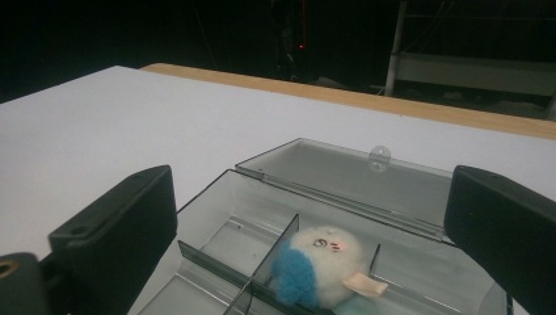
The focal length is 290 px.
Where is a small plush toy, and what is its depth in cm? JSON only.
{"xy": [321, 264], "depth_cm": 14.6}
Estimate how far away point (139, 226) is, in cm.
7.3
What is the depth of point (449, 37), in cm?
170.2
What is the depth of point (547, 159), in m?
0.28
